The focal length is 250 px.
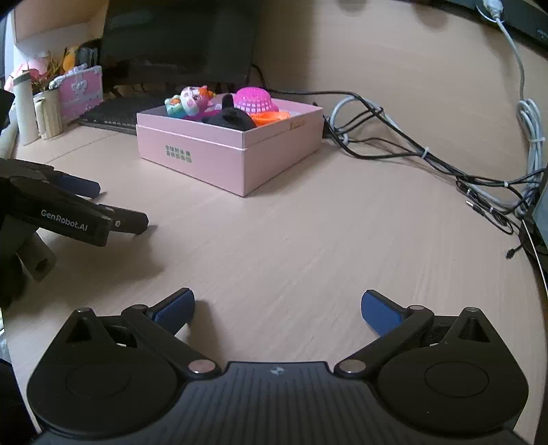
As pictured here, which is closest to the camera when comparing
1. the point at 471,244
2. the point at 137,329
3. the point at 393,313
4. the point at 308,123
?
the point at 137,329

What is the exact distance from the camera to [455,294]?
0.553 feet

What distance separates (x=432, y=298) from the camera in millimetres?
165

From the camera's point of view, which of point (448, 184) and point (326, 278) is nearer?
point (326, 278)

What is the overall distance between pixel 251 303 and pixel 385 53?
17.43 inches

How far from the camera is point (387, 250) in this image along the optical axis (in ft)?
0.676

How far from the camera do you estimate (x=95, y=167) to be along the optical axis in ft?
0.979

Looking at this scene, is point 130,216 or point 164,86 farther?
point 164,86

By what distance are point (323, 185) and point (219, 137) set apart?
12.8 cm

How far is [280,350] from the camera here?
0.431 feet

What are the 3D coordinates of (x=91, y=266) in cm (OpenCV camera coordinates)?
(-14.6, 2.7, 16.1)

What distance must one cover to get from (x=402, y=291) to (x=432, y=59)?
0.383 m

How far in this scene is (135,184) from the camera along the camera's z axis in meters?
0.262

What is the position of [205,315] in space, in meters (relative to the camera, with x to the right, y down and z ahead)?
(-0.044, 0.051, 0.144)

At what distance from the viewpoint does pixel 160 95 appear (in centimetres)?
58.1

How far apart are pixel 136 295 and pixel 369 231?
0.199m

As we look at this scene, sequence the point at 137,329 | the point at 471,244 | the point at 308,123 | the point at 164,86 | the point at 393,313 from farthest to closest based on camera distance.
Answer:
the point at 164,86 → the point at 308,123 → the point at 471,244 → the point at 393,313 → the point at 137,329

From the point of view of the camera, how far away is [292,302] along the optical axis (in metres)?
0.159

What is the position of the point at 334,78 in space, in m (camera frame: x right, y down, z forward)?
(0.107, -0.289, 0.413)

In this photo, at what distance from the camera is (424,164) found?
0.387 m

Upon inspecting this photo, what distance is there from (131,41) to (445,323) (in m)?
0.843

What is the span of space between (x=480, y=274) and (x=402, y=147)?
0.921ft
